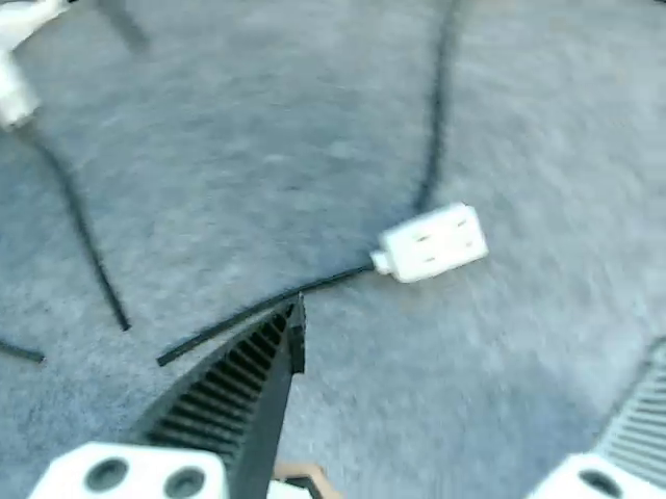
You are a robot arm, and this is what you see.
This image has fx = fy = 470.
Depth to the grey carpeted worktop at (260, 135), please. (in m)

It's about 0.297 meters away.

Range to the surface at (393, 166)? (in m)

The depth is 0.283 meters.

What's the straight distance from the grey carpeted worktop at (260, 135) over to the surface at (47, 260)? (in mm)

Approximately 161 millimeters.

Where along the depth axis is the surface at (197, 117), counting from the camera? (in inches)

I'd say 12.0 inches.

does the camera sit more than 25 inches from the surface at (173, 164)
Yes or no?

no

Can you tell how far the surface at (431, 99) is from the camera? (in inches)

11.2 inches or so.

